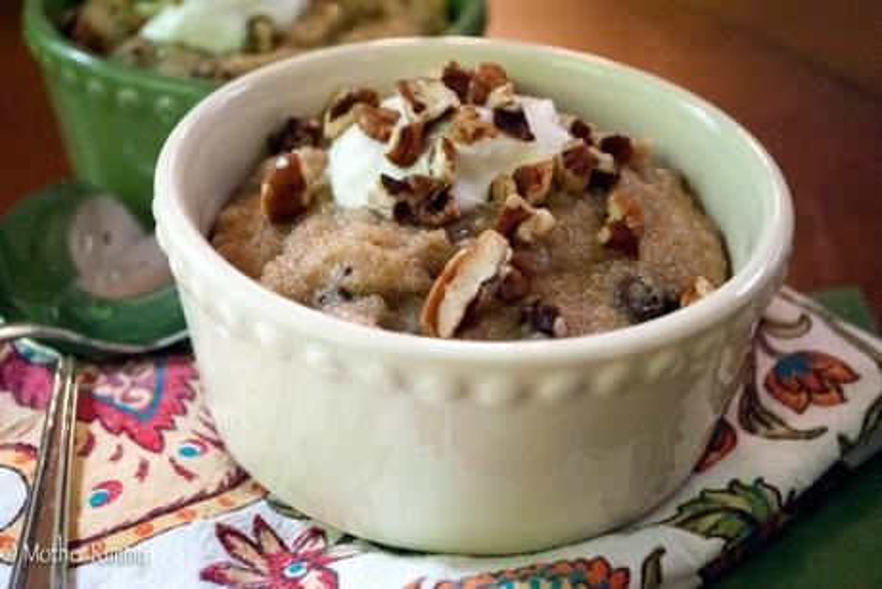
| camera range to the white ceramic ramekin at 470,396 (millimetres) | 276 |
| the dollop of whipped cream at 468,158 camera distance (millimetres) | 314 |
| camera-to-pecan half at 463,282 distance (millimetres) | 292 |
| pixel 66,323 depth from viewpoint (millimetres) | 356 |
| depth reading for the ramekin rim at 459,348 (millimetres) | 274 |
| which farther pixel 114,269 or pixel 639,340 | pixel 114,269 |
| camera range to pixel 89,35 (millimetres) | 404 |
